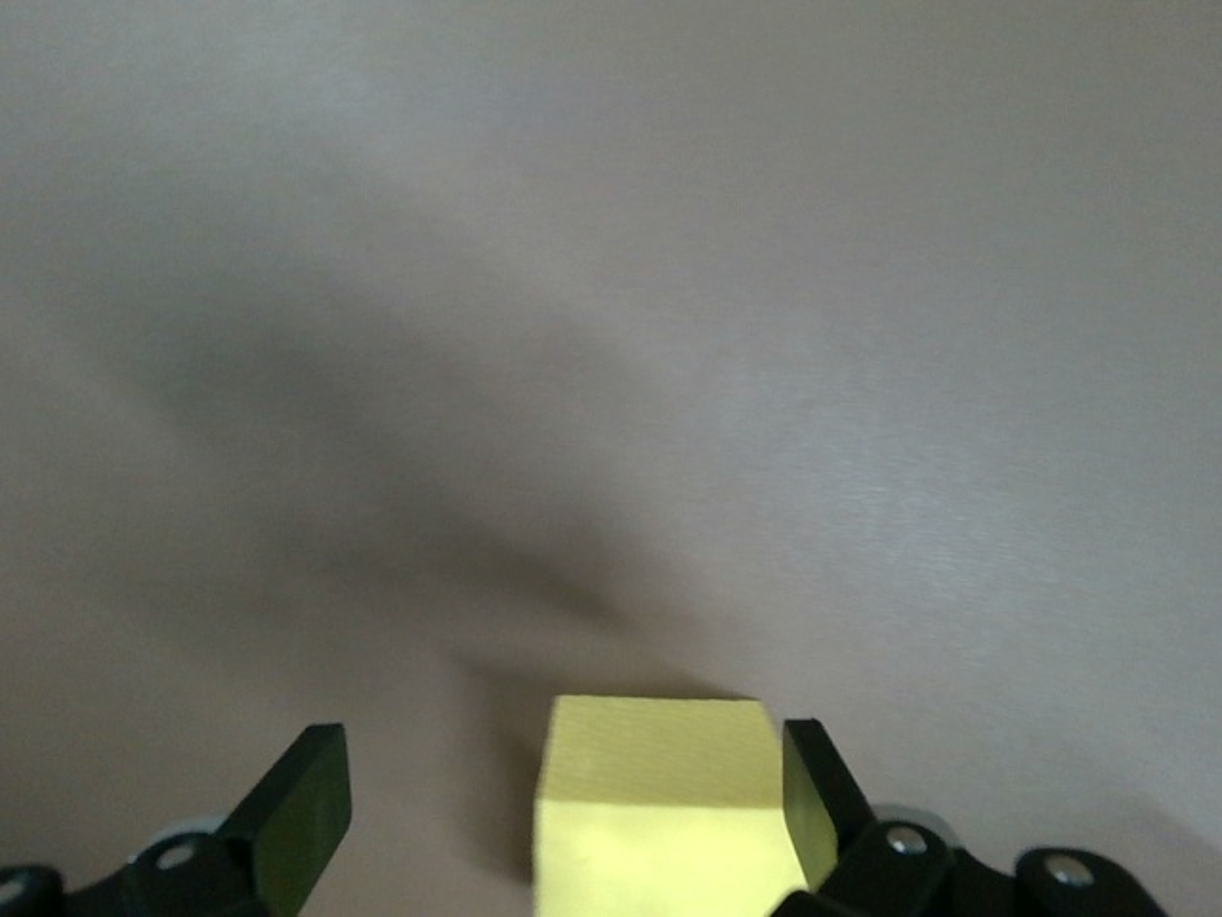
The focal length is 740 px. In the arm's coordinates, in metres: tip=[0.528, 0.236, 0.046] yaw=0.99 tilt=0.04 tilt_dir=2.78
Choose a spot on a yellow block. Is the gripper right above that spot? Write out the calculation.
Yellow block: pixel (659, 822)
Spot straight below the gripper: (578, 654)
Gap right in the image ≈ 0.020 m
Gap up in the image ≈ -0.018 m
Image right, in the arm's axes = (cos(yaw), sin(yaw)) = (cos(0.99), sin(0.99)) = (0.549, 0.836)
Image up, in the arm's axes = (-sin(yaw), cos(yaw)) = (-0.836, 0.549)
Move = gap right × image right + gap up × image up = 0.020 × (0.549, 0.836) + (-0.018) × (-0.836, 0.549) = (0.026, 0.007) m
Goal = tip + move = (0.528, 0.236) + (0.026, 0.007) = (0.554, 0.243) m
Length of the move = √(0.026² + 0.007²) = 0.027 m
Lined up (within 0.02 m)? 0.027 ≥ 0.02, so no
